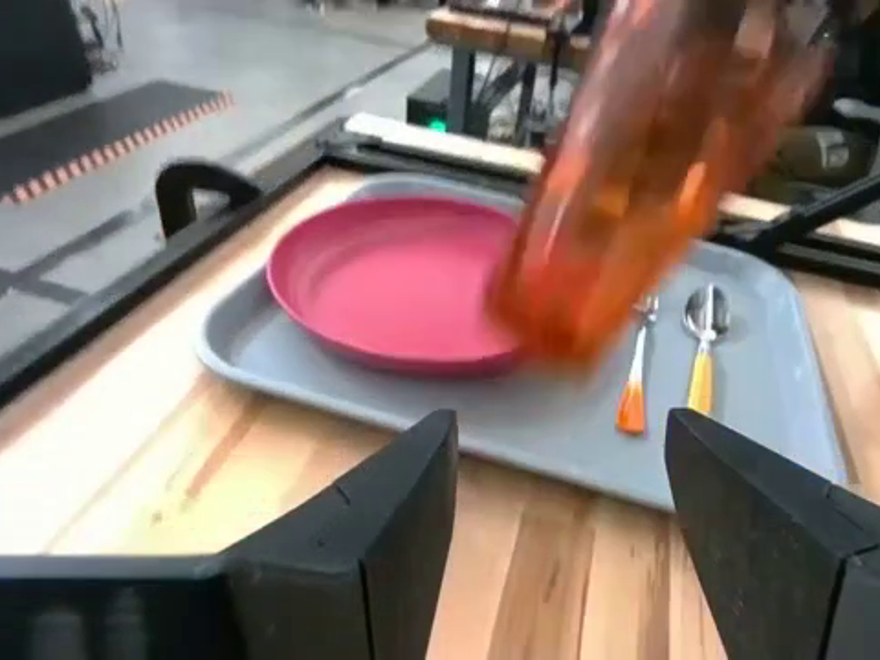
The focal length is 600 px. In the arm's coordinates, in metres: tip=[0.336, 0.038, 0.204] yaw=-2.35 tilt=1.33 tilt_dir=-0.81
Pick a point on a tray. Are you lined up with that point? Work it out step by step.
Tray: pixel (778, 413)
Where the gripper would land if it went straight down: below the picture
Gap right in the picture ≈ 0.214 m
Gap up in the picture ≈ 0.260 m
Picture right, in the arm's axes = (cos(yaw), sin(yaw)) = (cos(-2.35), sin(-2.35)) = (-0.703, -0.711)
Picture up, in the arm's axes = (-sin(yaw), cos(yaw)) = (0.711, -0.703)
Move = gap right × picture right + gap up × picture up = 0.214 × (-0.703, -0.711) + 0.260 × (0.711, -0.703) = (0.034, -0.335) m
Target = tip + move = (0.336, 0.038) + (0.034, -0.335) = (0.370, -0.297) m
Distance to move = √(0.034² + (-0.335)²) = 0.337 m
Lined up (within 0.02 m)? 0.337 ≥ 0.02, so no
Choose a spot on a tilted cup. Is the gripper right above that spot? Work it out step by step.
Tilted cup: pixel (659, 165)
Where the gripper would land if it went straight down: below the picture
Gap right in the picture ≈ 0.046 m
Gap up in the picture ≈ 0.154 m
Picture right, in the arm's axes = (cos(yaw), sin(yaw)) = (cos(-2.35), sin(-2.35)) = (-0.703, -0.711)
Picture up, in the arm's axes = (-sin(yaw), cos(yaw)) = (0.711, -0.703)
Move = gap right × picture right + gap up × picture up = 0.046 × (-0.703, -0.711) + 0.154 × (0.711, -0.703) = (0.077, -0.141) m
Target = tip + move = (0.336, 0.038) + (0.077, -0.141) = (0.413, -0.103) m
Distance to move = √(0.077² + (-0.141)²) = 0.161 m
Lined up (within 0.02 m)? 0.161 ≥ 0.02, so no
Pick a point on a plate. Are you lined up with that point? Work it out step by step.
Plate: pixel (393, 283)
Where the gripper would land if it went straight down: below the picture
Gap right in the picture ≈ -0.096 m
Gap up in the picture ≈ 0.372 m
Picture right, in the arm's axes = (cos(yaw), sin(yaw)) = (cos(-2.35), sin(-2.35)) = (-0.703, -0.711)
Picture up, in the arm's axes = (-sin(yaw), cos(yaw)) = (0.711, -0.703)
Move = gap right × picture right + gap up × picture up = -0.096 × (-0.703, -0.711) + 0.372 × (0.711, -0.703) = (0.332, -0.193) m
Target = tip + move = (0.336, 0.038) + (0.332, -0.193) = (0.668, -0.155) m
Distance to move = √(0.332² + (-0.193)²) = 0.384 m
Lined up (within 0.02 m)? 0.384 ≥ 0.02, so no
